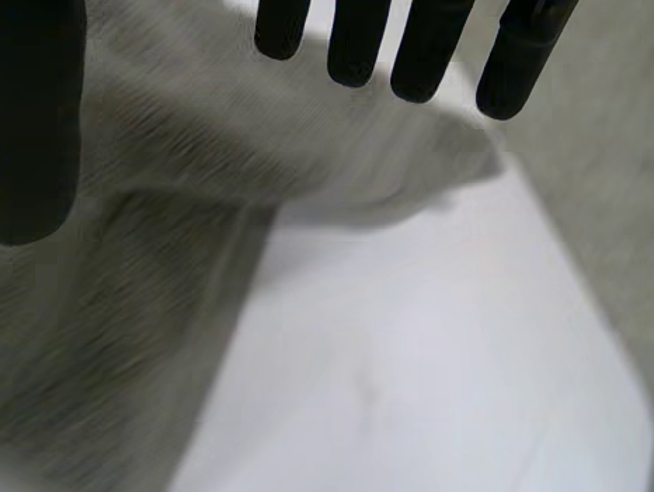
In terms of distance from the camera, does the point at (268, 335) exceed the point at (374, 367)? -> nope
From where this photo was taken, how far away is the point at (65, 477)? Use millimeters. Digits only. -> 178
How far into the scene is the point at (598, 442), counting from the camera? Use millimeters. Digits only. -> 474
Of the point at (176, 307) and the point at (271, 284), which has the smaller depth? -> point at (176, 307)
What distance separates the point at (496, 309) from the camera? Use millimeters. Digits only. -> 431
